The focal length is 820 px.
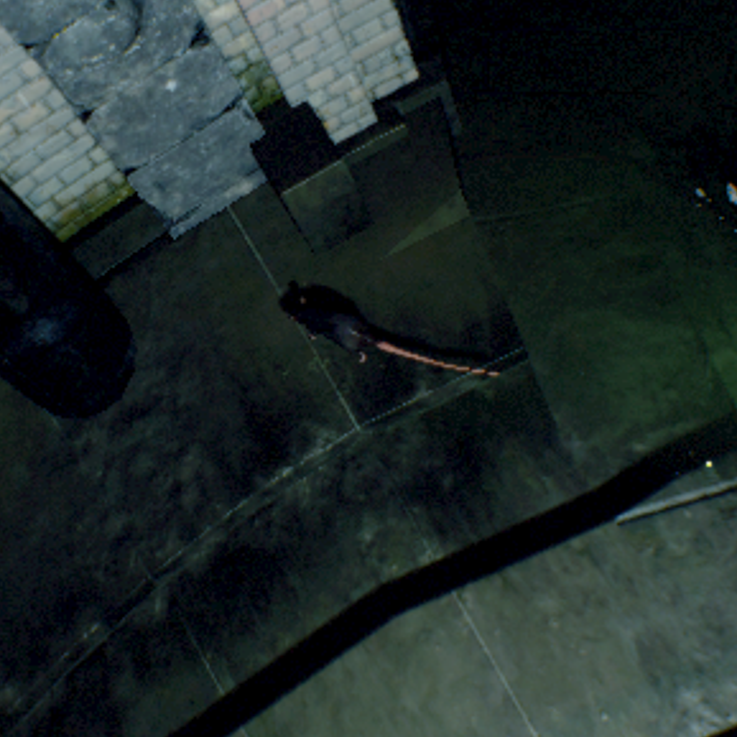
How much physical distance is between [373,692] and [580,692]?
2.33ft

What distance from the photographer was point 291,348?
12.6ft

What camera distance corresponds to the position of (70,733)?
3407 millimetres

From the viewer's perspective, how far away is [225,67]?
343 cm

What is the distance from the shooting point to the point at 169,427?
382 cm

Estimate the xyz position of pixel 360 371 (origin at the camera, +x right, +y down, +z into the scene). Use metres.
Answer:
(-0.05, 0.00, 3.72)

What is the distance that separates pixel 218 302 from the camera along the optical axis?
3.96 meters

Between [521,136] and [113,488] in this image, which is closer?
[113,488]

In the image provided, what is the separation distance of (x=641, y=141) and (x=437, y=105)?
1.04m

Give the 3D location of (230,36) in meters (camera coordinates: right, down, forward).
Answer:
(-0.63, -1.51, 3.53)

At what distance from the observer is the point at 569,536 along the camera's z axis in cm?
326

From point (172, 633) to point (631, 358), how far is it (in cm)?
223

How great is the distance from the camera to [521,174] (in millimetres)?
4217

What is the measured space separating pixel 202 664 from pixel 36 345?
1.50 meters

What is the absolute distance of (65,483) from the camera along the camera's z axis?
12.5 ft

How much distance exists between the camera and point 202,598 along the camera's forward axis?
139 inches

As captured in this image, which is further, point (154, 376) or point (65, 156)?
point (154, 376)

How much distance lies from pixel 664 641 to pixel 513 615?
0.48m

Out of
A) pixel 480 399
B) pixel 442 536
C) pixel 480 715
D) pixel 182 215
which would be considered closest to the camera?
pixel 480 715

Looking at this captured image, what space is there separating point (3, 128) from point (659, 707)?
3.30 meters

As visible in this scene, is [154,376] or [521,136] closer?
[154,376]

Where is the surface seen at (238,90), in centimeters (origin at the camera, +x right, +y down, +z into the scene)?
(-59, -126, 354)

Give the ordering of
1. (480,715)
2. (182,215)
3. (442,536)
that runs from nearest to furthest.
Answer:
(480,715)
(442,536)
(182,215)
